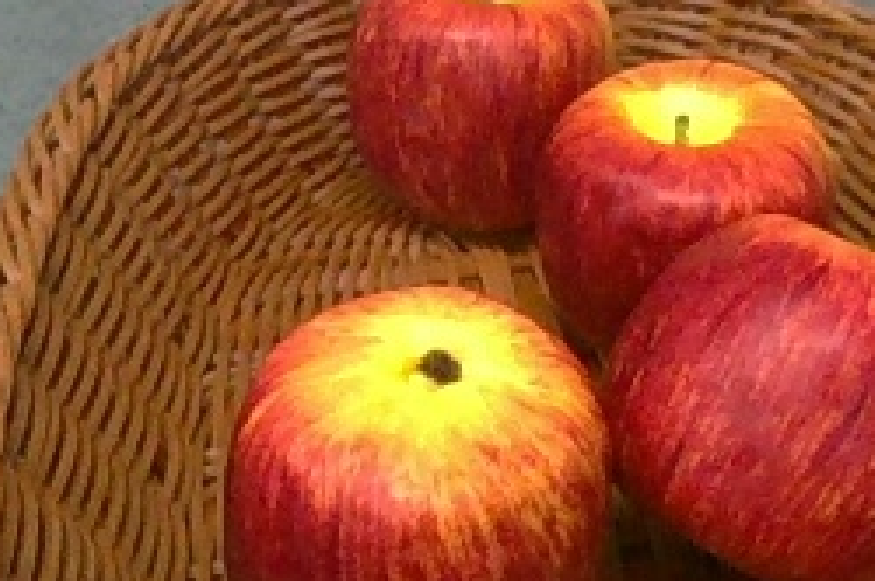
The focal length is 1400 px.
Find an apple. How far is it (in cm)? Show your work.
Pixel: (421, 456)
Edges: (225, 514), (610, 514)
Size in pixels = 610 − 225 = 385 px
Actual size ≈ 6.4 cm
Depth = focal length × actual size / size in pixels = 1400 × 6.4 / 385 = 23.3 cm
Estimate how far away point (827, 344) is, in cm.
23.4
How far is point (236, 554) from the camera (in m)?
0.235
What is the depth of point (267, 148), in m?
0.388
